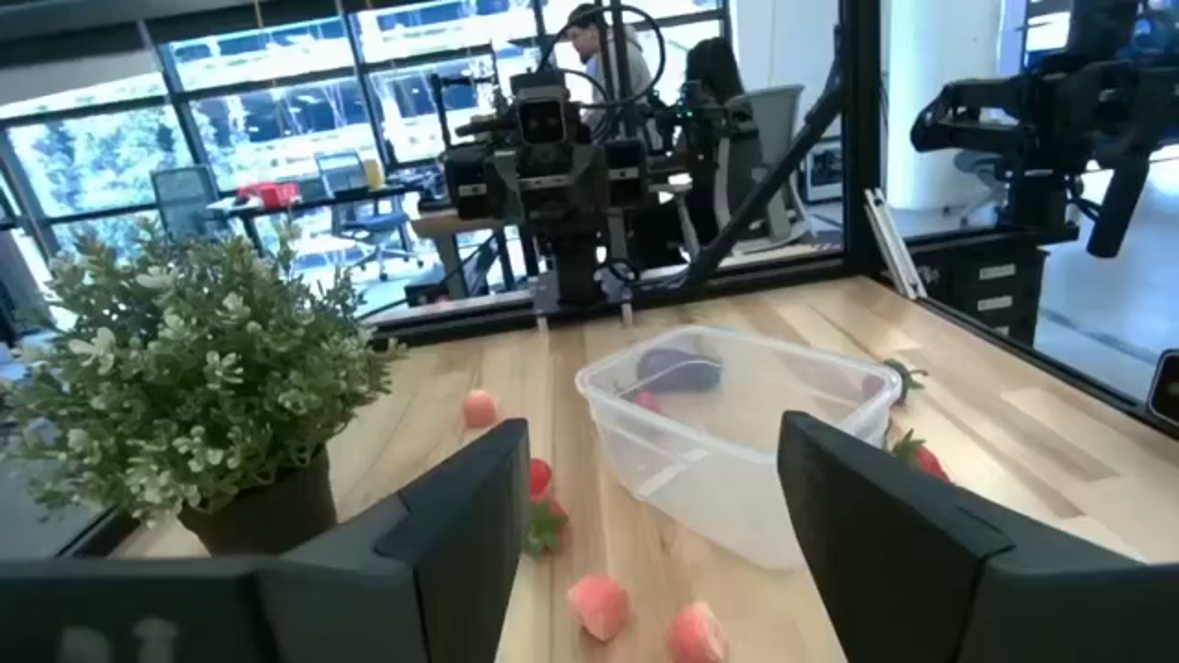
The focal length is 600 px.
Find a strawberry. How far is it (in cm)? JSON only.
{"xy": [546, 540], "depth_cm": 35.5}
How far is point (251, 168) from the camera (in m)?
3.593
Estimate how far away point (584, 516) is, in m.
0.390
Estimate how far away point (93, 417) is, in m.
0.273
